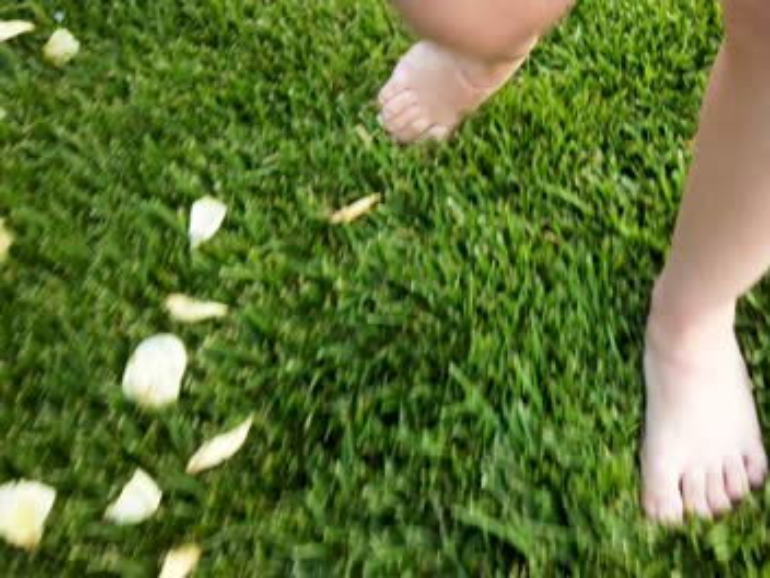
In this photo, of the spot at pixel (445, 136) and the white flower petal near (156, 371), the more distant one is the spot at pixel (445, 136).
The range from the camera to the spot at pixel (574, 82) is 872 mm.
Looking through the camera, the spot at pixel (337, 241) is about 789 mm away.
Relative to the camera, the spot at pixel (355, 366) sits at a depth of 730 mm.
